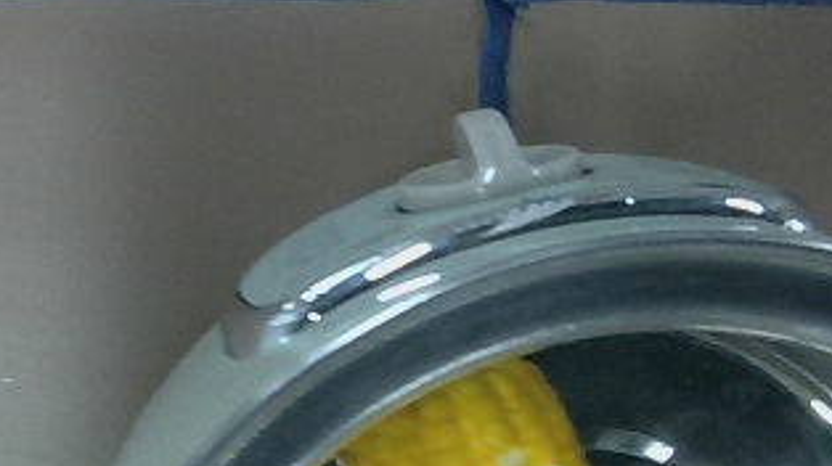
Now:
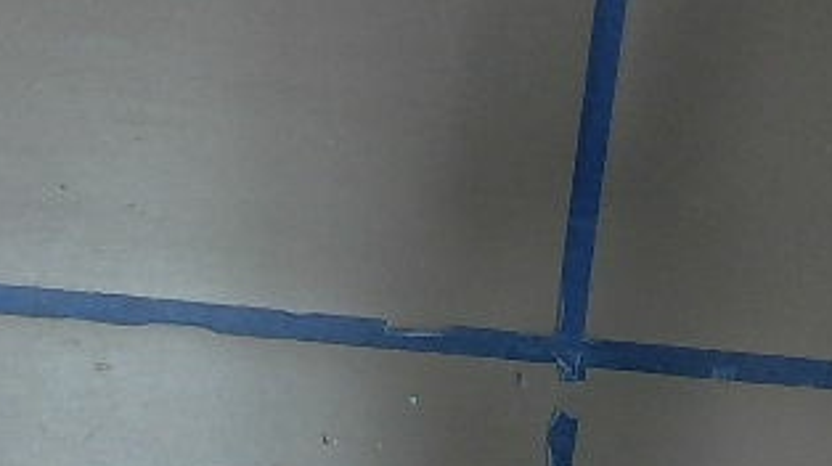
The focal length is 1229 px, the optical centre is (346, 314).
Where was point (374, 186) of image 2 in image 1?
out of view
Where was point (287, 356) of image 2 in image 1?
out of view
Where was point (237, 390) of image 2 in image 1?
out of view
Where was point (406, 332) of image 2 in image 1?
out of view
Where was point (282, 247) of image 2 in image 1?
out of view
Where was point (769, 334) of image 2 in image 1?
out of view
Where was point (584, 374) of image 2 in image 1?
out of view
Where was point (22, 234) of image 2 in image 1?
out of view
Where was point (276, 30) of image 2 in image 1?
out of view
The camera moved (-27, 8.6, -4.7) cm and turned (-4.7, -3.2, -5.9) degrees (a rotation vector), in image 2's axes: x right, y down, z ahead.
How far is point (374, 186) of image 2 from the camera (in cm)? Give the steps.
Same point in image 1: out of view, so can't triangulate
Estimated depth: about 40.3 cm
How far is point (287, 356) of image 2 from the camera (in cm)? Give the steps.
Same point in image 1: out of view, so can't triangulate
Estimated depth: about 41.4 cm
